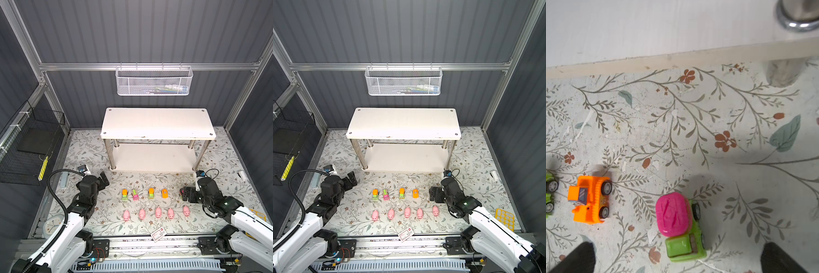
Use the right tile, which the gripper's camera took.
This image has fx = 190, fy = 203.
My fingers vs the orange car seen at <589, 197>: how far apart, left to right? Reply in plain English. It comes to 8.3 cm left.
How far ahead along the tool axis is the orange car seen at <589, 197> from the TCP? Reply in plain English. Still 7.7 cm.
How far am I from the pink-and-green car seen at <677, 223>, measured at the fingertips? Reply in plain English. About 4.0 cm straight-line.
